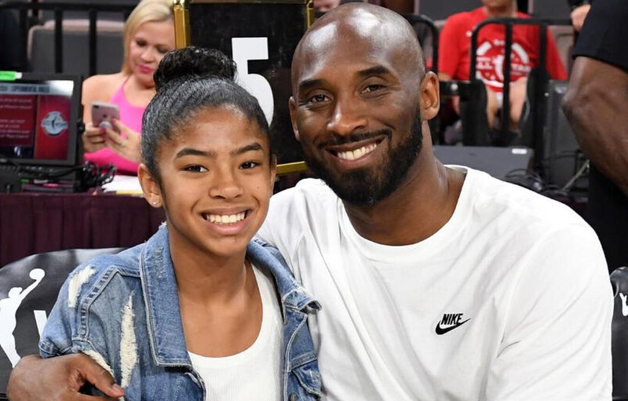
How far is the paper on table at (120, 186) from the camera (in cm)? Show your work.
Opposite edges: (102, 187), (141, 189)
Real span ≈ 17.5 cm
Span in pixels = sqrt((141 - 102)^2 + (189 - 187)^2) = 39 px
Focal length ≈ 1080 px
Distance = focal length * real span / span in pixels = 1080 * 17.5 / 39 = 484.6 cm
